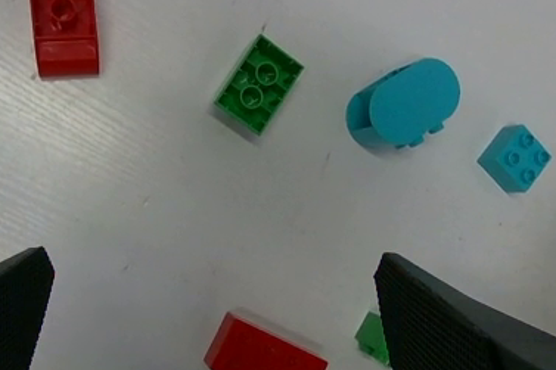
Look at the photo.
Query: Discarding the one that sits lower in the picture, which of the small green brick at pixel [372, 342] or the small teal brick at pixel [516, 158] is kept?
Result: the small teal brick
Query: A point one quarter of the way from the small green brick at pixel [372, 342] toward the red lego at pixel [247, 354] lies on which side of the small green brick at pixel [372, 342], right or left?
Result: left
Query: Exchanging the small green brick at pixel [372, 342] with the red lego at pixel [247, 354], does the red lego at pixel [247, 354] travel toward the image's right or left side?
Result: right
